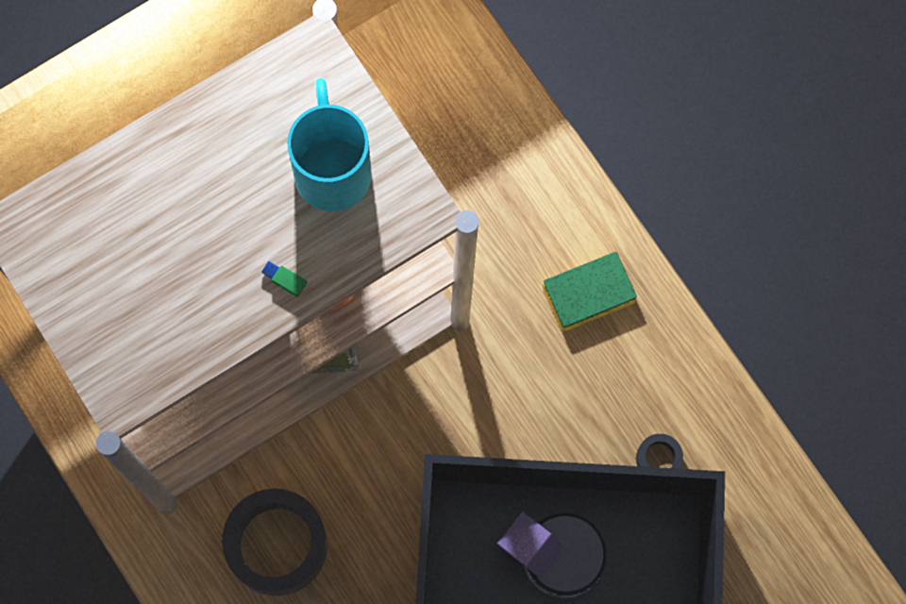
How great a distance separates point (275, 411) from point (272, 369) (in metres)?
0.186

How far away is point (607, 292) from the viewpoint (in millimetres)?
2034

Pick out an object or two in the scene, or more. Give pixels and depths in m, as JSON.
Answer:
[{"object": "can", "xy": [572, 558], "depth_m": 1.954}, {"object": "sponge", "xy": [589, 291], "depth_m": 2.034}]

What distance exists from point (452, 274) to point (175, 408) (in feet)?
0.976

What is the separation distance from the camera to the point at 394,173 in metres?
1.688

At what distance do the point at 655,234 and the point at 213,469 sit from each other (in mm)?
1061

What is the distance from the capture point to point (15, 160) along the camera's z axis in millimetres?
1897

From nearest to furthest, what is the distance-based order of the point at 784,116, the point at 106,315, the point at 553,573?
the point at 106,315, the point at 553,573, the point at 784,116

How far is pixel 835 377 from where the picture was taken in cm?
280.7

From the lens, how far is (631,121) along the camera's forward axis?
2.899 m

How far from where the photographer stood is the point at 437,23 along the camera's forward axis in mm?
2134

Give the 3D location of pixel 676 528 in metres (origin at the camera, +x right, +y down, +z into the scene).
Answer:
(0.234, 0.237, 1.998)

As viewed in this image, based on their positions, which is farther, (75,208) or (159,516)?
(159,516)

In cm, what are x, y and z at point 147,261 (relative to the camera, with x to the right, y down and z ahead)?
(-26.7, -3.5, 166.6)

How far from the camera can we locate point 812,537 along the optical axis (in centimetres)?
200.0

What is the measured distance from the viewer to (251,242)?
5.483ft

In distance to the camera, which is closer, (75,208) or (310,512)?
(75,208)

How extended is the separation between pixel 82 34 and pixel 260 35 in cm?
101.1
